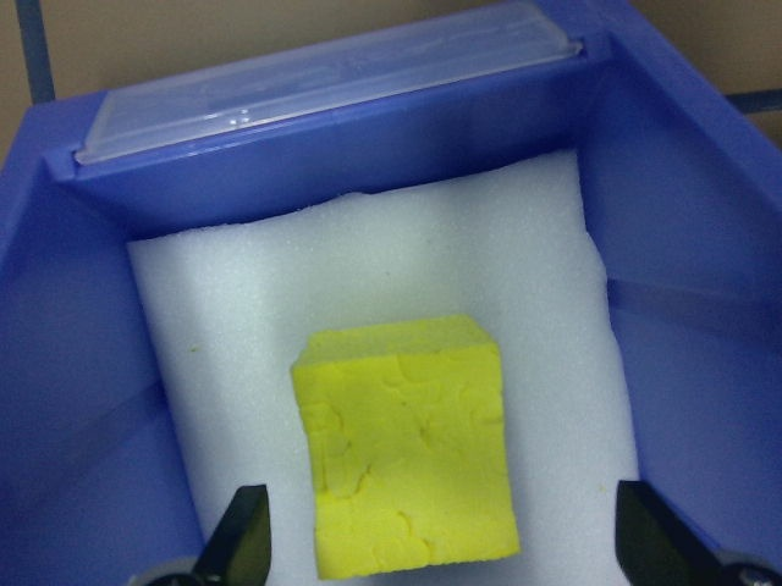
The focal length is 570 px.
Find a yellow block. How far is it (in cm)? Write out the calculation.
Position in the image: (400, 399)
Opposite edges: (311, 457), (502, 433)
Size in the image = sqrt((502 - 311)^2 + (457 - 433)^2) = 193 px
Physical size ≈ 5.5 cm
Depth = focal length * physical size / size in the image = 570 * 5.5 / 193 = 16.2 cm
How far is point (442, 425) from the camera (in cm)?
16.1
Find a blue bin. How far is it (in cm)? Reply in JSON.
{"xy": [682, 180], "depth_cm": 15.0}
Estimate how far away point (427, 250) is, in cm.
21.1
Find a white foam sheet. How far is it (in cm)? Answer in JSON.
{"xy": [495, 247], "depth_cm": 21.1}
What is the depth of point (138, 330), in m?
0.205
